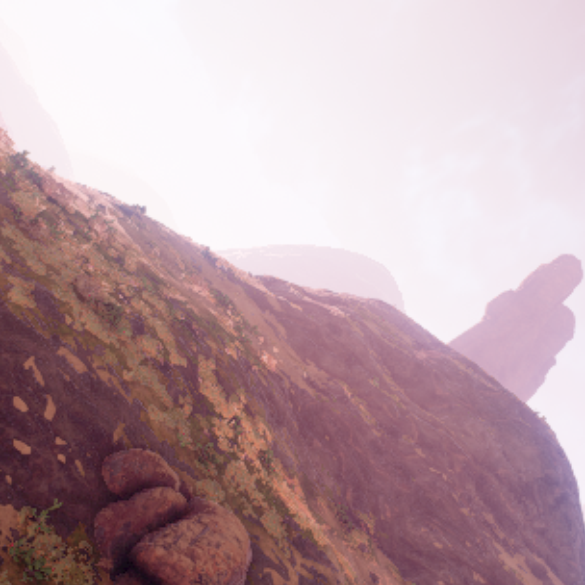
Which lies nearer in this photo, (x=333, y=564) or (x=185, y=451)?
(x=185, y=451)

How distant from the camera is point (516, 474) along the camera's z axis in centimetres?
4362

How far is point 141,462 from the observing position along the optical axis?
1540 cm

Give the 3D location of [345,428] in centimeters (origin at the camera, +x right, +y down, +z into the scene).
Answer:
(284, 754, 3357)

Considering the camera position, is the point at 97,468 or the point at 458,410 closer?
the point at 97,468

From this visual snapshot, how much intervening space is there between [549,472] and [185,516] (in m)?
38.6

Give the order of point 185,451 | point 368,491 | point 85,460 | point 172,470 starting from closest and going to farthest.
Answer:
point 85,460 → point 172,470 → point 185,451 → point 368,491

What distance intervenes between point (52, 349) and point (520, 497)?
120 ft

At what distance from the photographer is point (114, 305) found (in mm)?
20020

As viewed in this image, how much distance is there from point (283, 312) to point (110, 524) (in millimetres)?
28279

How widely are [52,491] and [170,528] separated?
2.84 metres

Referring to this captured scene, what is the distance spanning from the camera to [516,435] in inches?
1902

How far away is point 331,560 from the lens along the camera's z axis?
68.5ft

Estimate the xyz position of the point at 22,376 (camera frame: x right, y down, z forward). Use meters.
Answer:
(-6.67, 2.10, 14.86)

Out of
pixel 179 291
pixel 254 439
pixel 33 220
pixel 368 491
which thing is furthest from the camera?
pixel 368 491

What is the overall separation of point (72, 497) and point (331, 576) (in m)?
10.2

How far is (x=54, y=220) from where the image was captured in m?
22.5

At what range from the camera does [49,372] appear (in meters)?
15.6

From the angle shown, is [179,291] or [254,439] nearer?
[254,439]

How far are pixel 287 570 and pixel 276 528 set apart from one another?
1490mm

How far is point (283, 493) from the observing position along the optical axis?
21699 mm

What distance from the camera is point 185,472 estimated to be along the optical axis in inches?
703

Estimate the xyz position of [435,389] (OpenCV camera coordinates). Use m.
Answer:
(10.89, 7.59, 47.20)
